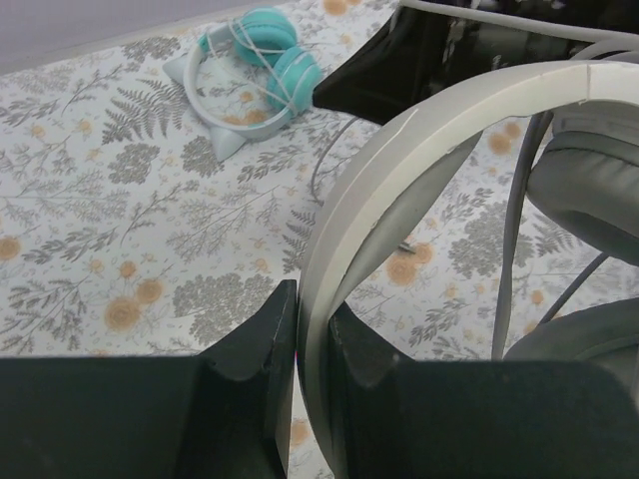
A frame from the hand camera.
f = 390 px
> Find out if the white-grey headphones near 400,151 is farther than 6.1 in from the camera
no
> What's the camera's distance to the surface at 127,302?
around 47.8 cm
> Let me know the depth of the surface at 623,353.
around 16.6 cm
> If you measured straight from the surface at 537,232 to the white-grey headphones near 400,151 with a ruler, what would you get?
around 60.1 cm
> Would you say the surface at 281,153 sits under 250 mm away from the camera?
no
